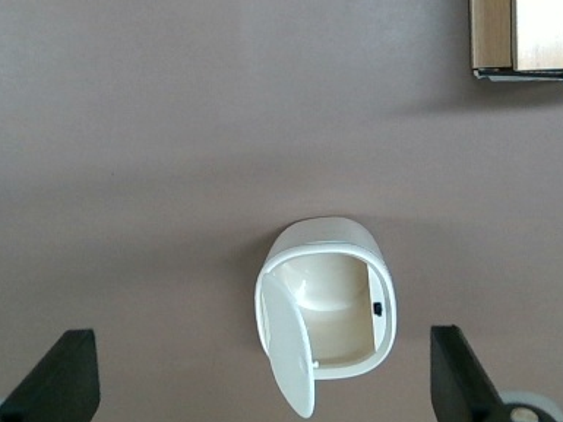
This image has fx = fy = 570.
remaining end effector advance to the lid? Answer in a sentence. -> Ignoring sideways offset, the lid is ahead of the fingertips along the tool axis by 13.4 in.
